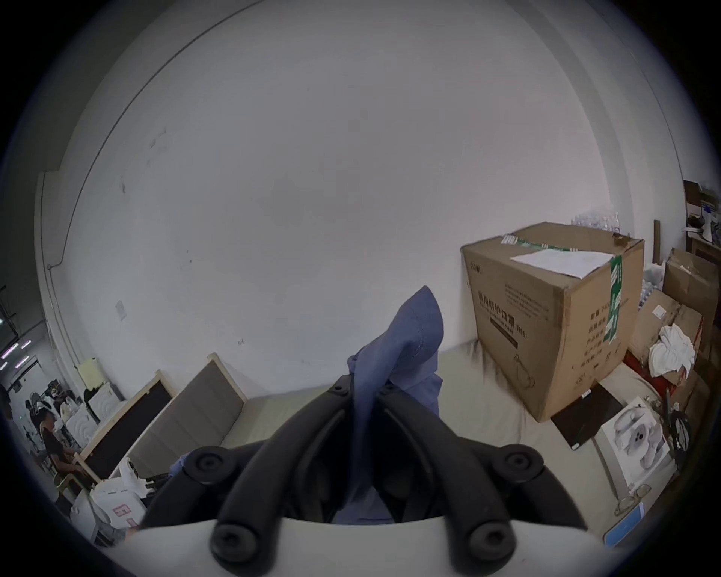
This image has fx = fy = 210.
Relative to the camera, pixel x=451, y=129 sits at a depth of 72 cm.
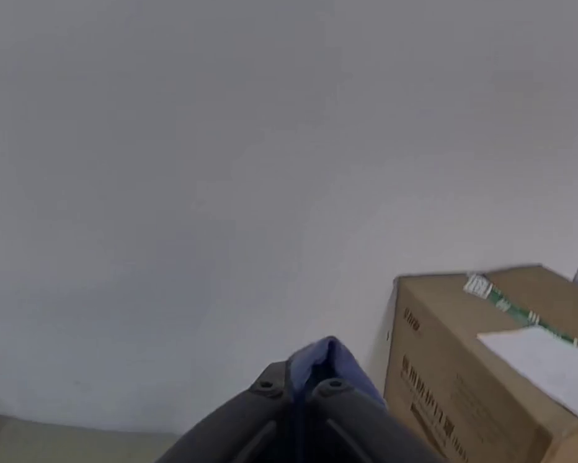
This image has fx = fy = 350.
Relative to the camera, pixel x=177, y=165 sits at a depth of 78 cm.
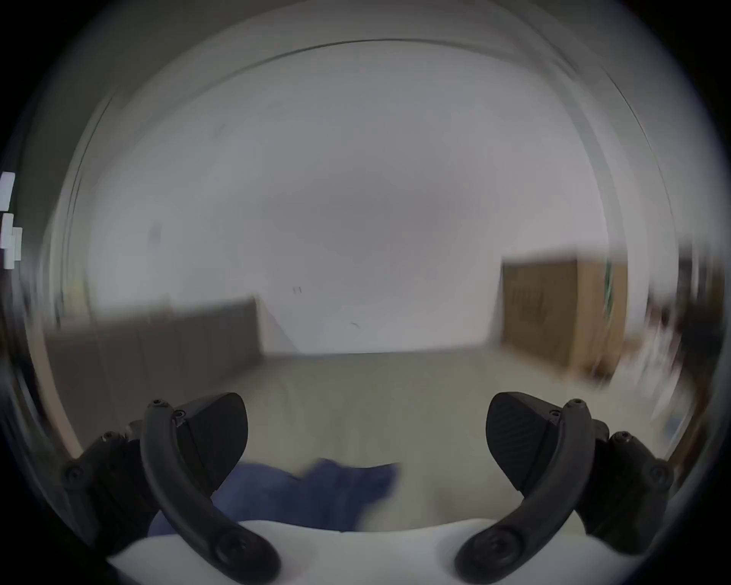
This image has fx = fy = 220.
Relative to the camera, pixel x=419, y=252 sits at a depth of 119 cm.
